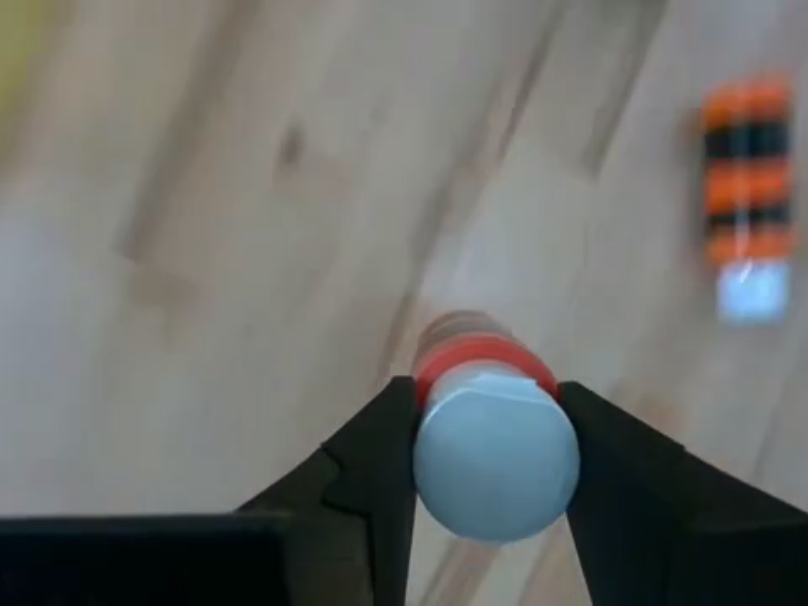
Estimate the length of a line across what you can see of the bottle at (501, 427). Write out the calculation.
Physical size ≈ 2.4 cm
Endpoints: (417, 429), (572, 426)
Apparent size = sqrt((572 - 417)^2 + (429 - 426)^2) = 155 px
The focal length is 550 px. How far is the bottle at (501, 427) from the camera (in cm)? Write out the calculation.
Distance from the camera = focal length * physical size / apparent size = 550 * 2.4 / 155 = 8.5 cm
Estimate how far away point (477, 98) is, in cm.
23.6
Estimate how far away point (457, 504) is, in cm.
8.5
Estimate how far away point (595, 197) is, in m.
0.246
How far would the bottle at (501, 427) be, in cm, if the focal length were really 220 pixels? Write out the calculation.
Distance from the camera = focal length * physical size / apparent size = 220 * 2.4 / 155 = 3.4 cm
